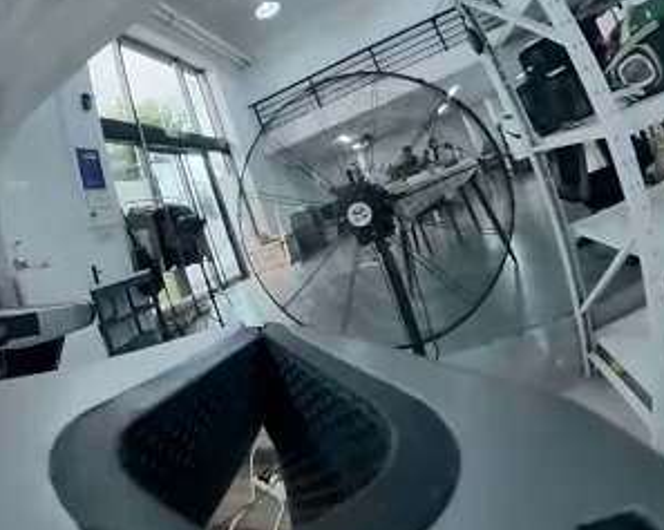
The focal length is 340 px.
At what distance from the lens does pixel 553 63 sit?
1308mm

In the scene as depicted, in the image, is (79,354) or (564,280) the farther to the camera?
(79,354)

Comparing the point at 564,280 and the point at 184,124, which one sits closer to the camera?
the point at 564,280

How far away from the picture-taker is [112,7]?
136.5 cm

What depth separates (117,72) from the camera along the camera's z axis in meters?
3.622

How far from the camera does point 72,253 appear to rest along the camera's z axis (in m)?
2.449

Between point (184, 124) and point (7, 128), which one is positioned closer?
point (7, 128)

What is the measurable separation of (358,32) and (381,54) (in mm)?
706

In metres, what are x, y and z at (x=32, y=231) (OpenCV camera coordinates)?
(-2.114, -0.100, 1.869)

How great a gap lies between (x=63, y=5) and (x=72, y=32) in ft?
0.654

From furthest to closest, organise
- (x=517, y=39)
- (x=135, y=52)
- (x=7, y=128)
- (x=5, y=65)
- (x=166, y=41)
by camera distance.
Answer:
(x=166, y=41), (x=135, y=52), (x=7, y=128), (x=5, y=65), (x=517, y=39)

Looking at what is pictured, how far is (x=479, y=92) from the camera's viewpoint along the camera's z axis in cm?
633.8

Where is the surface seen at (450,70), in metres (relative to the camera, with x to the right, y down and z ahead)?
(2.626, -3.818, 6.186)

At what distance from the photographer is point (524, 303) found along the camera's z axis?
171.0cm

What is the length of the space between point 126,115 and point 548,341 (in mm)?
4926

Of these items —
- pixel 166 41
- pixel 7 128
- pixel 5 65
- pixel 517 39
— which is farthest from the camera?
pixel 166 41

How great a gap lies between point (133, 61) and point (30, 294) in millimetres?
4192

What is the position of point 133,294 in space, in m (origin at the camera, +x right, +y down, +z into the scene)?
(-1.882, 0.372, 2.997)

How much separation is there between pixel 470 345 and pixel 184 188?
463.3cm

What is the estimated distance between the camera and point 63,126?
2.506 metres

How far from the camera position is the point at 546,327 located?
1.460 meters

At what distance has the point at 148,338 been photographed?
8.765ft

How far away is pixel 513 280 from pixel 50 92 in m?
3.565
